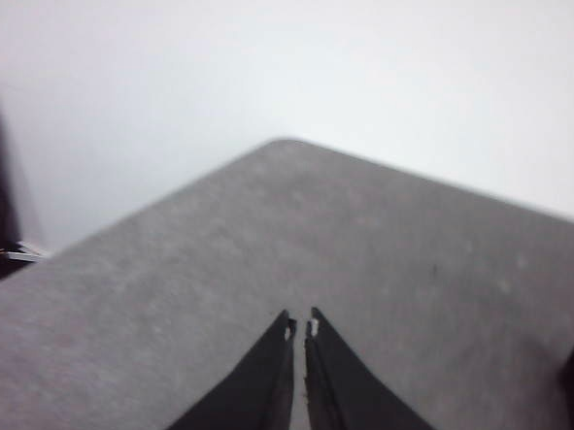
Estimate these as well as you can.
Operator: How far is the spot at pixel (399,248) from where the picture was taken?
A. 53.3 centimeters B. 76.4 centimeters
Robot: A
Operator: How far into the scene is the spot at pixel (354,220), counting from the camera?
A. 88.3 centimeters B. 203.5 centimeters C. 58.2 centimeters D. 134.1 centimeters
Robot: C
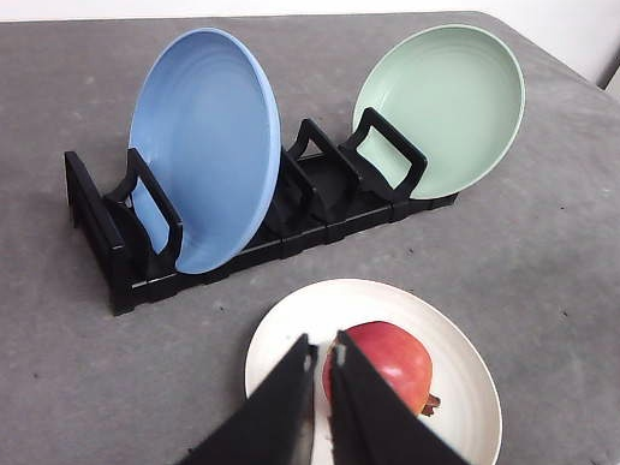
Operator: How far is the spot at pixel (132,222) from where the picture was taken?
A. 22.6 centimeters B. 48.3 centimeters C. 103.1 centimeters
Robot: B
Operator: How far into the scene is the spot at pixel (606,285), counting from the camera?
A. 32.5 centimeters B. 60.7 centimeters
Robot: B
